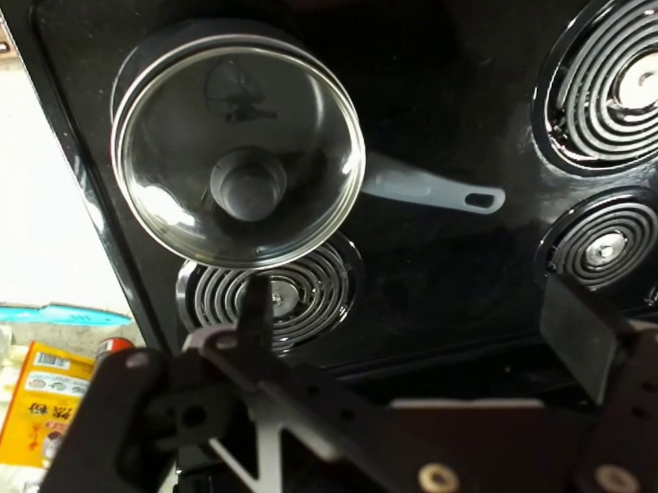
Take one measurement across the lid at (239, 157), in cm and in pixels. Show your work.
True span ~ 19.1 cm
Edges: (132, 208), (351, 105)
Span in the image = sqrt((351 - 132)**2 + (208 - 105)**2) = 242 px
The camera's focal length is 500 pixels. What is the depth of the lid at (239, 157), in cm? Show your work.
Depth = focal length * true span / span in the image = 500 * 19.1 / 242 = 39.5 cm
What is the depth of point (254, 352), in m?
0.111
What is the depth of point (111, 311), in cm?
65.2
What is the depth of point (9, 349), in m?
0.647
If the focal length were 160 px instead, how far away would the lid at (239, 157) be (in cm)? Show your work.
Depth = focal length * true span / span in the image = 160 * 19.1 / 242 = 12.6 cm
